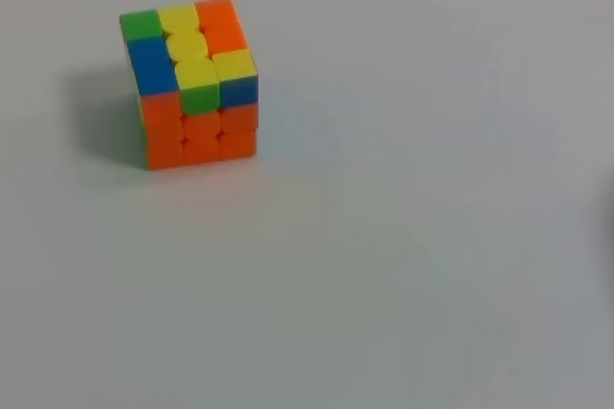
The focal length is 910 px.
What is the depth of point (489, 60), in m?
0.504
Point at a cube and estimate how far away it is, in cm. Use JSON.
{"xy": [193, 72], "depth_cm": 41.9}
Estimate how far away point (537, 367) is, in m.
0.401
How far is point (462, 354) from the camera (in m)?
0.404
